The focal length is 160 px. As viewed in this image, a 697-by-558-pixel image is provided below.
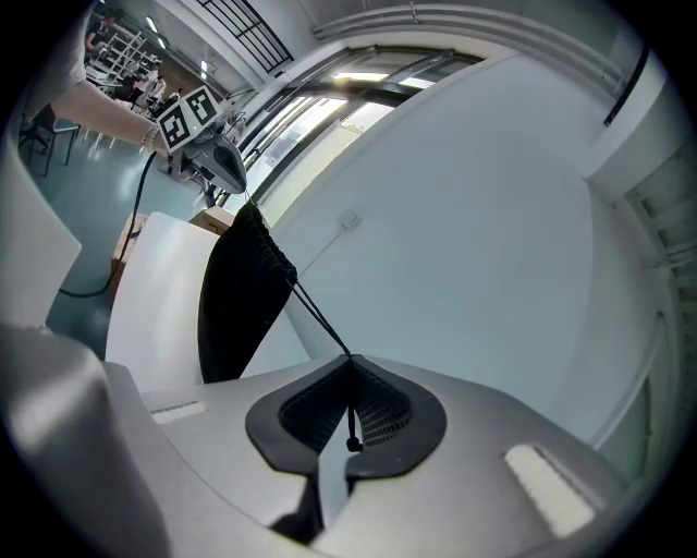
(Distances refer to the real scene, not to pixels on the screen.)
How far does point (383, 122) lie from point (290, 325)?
1.28m

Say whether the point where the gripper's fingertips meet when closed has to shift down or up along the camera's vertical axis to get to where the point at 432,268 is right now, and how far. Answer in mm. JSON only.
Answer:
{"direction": "up", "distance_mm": 67}

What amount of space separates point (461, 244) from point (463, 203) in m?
0.19

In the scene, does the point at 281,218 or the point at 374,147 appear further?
the point at 281,218

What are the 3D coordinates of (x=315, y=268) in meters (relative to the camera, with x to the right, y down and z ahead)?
(-0.172, -0.018, 0.823)

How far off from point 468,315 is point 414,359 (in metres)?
0.28

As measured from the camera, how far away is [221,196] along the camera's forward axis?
6.566 ft

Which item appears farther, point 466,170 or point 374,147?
point 374,147

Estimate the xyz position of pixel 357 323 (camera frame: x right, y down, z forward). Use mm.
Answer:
(38, 223, 696)

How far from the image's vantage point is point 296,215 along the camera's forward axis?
931 millimetres

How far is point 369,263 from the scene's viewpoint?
0.72 meters

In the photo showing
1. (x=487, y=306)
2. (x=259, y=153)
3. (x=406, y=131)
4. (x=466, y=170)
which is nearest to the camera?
(x=487, y=306)

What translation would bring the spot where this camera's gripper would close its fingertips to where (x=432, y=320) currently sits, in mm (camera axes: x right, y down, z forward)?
(336, 139, 482)

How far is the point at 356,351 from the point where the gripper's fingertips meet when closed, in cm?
63.6

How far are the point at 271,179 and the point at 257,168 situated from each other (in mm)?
549

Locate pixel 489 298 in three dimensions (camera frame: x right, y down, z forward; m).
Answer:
(0.546, 0.101, 0.518)

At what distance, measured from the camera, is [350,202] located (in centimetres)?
80.9

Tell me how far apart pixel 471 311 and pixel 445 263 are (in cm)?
21.4

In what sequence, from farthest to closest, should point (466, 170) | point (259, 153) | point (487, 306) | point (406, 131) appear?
point (259, 153) > point (406, 131) > point (466, 170) > point (487, 306)

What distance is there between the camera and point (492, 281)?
20.51 inches

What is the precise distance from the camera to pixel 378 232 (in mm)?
728

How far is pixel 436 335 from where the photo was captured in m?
0.57

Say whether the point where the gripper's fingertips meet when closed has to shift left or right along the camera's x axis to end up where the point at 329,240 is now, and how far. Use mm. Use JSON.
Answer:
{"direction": "left", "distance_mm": 93}

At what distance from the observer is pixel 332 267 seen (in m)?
0.79

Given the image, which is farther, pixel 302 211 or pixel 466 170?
pixel 302 211

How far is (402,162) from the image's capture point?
0.73m

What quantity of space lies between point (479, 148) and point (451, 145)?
0.15 m
